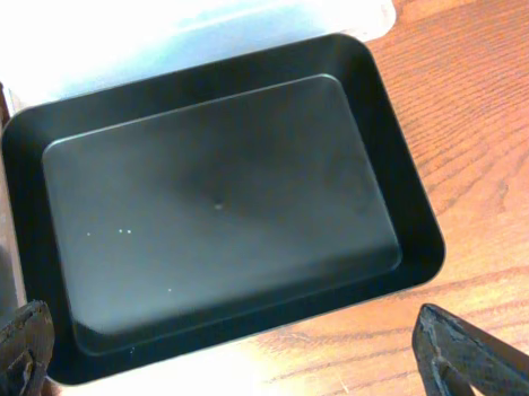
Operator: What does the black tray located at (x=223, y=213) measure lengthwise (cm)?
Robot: 27.1 cm
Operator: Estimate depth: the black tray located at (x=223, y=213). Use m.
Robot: 0.281 m
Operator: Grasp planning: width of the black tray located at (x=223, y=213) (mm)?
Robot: 190 mm
